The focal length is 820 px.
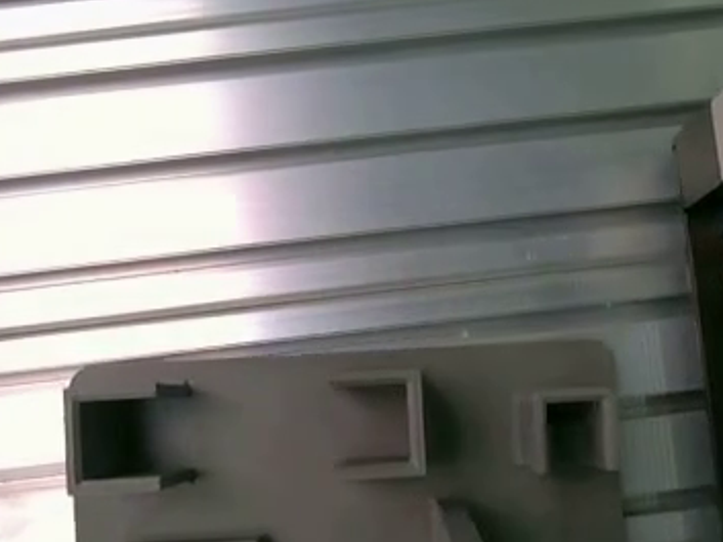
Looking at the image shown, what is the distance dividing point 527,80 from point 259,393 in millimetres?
169

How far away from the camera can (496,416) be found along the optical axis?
32.0 cm

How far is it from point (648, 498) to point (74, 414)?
22.3 cm

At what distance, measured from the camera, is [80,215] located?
0.347 metres

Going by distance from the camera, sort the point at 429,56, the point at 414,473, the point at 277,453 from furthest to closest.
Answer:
the point at 429,56 > the point at 277,453 > the point at 414,473

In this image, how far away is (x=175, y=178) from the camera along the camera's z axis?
34.7cm

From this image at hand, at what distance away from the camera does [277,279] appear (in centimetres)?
33.9

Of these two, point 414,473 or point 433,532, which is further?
point 433,532

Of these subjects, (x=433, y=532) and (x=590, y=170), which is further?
(x=590, y=170)

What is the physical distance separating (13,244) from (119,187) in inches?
1.95

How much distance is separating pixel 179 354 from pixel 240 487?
0.197 feet

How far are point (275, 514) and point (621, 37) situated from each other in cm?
24.2

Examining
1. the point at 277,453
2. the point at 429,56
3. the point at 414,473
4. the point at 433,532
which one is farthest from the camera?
the point at 429,56

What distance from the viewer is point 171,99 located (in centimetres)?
35.2

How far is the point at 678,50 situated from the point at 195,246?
217 millimetres

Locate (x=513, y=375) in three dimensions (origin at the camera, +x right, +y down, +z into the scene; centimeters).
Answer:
(6.1, 4.2, 32.2)

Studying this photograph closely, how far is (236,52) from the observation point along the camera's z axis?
35.3cm

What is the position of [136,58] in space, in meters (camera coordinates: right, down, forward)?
(-0.092, -0.087, 0.355)

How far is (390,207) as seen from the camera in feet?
1.114

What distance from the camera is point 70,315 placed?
1.122 feet

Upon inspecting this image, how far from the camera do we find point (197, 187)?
0.346m

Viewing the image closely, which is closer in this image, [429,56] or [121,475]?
[121,475]

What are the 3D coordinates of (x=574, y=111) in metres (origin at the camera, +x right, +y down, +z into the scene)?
(0.089, -0.066, 0.340)
